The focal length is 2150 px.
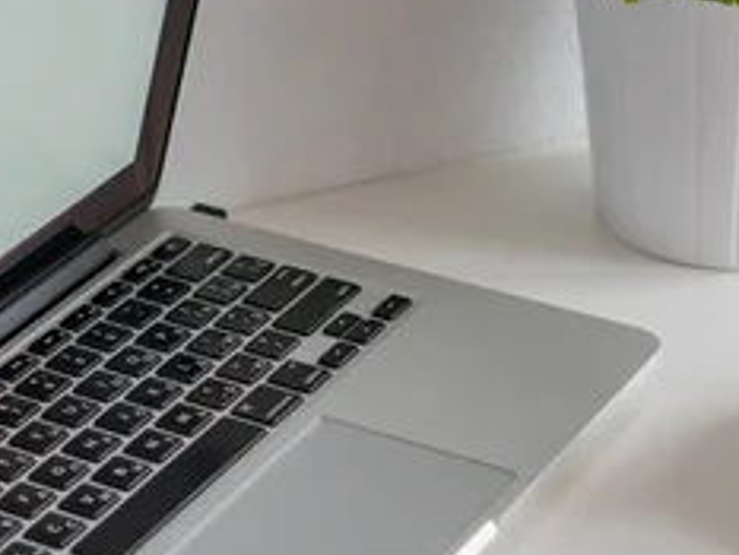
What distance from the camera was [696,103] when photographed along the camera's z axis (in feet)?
3.29

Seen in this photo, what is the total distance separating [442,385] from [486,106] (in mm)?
265

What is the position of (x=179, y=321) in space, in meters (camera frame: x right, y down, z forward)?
(-0.09, 0.02, 0.97)

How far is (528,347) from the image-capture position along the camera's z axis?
965 mm

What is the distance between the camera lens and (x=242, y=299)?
0.99 meters

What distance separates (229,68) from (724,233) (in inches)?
10.3

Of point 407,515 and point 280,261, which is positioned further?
point 280,261

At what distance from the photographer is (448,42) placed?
1138 mm

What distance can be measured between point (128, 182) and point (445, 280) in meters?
0.16

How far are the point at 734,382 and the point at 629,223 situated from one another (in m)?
0.13

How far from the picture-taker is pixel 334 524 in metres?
0.86

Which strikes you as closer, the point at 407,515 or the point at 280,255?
the point at 407,515

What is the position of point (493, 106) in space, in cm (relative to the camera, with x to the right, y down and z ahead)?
(7, -9, 116)

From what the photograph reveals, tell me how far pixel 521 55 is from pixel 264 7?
154 millimetres

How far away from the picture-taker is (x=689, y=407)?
964 millimetres

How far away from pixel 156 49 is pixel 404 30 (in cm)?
17

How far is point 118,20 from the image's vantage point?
965 millimetres

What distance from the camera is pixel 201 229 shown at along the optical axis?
1.04 meters

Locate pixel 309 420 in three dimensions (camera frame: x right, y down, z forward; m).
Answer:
(-0.03, 0.06, 0.91)

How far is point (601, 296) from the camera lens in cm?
105
